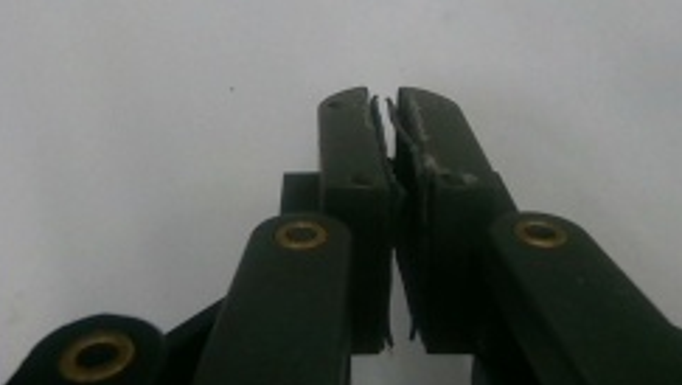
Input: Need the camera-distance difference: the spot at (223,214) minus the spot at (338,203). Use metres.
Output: 0.05 meters.
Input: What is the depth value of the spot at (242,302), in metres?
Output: 0.07 meters.
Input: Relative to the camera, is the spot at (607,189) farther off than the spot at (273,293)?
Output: Yes.
